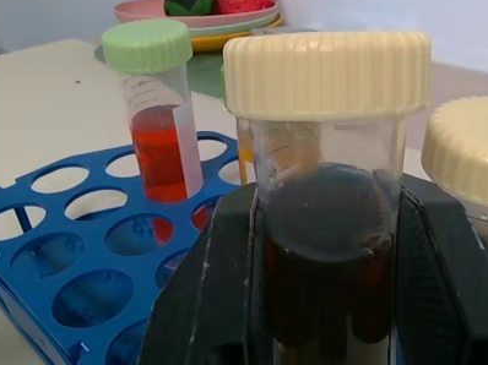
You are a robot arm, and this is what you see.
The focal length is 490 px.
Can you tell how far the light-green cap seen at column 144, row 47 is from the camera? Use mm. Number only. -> 174
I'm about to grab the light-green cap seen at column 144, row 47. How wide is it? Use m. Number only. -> 0.032
